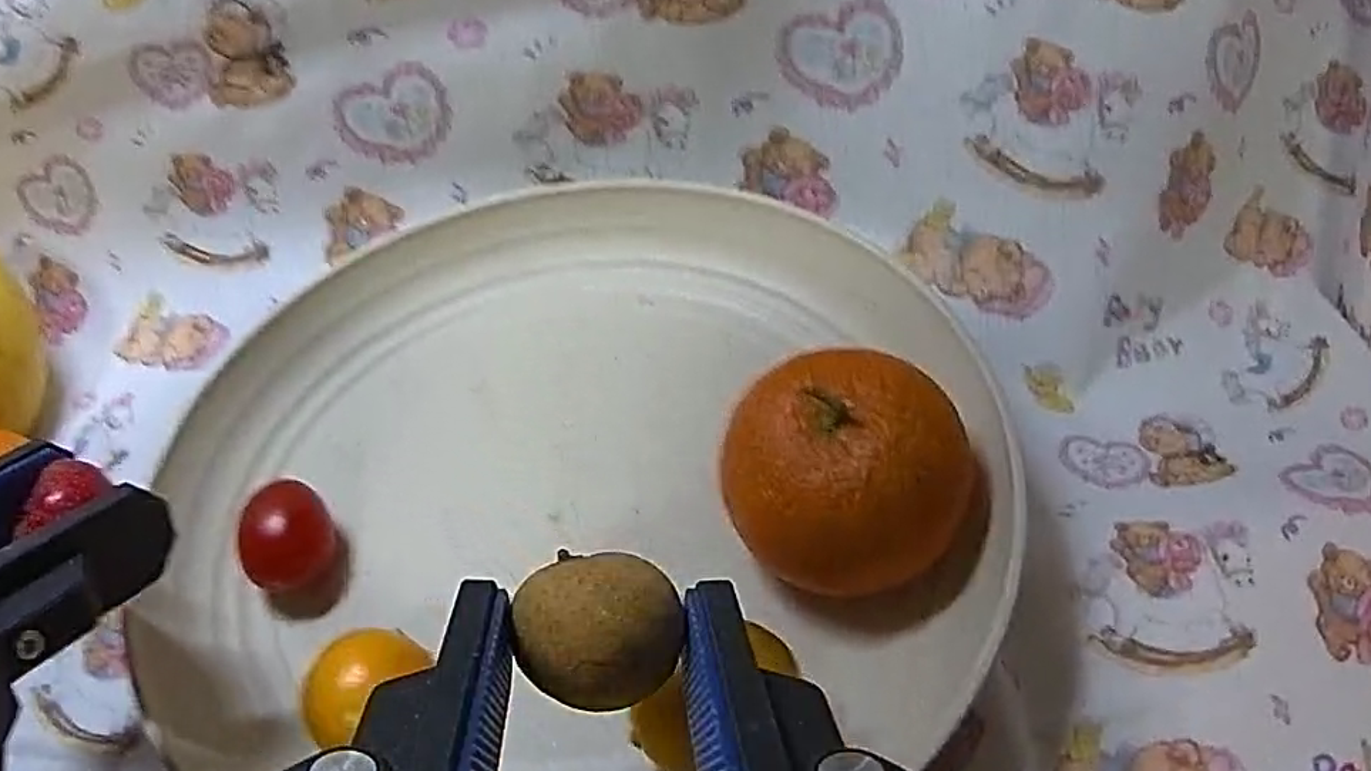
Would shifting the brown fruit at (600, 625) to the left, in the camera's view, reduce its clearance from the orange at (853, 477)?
no

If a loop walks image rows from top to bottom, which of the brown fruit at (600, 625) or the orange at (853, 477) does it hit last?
the brown fruit

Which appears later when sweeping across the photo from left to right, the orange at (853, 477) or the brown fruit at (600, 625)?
the orange

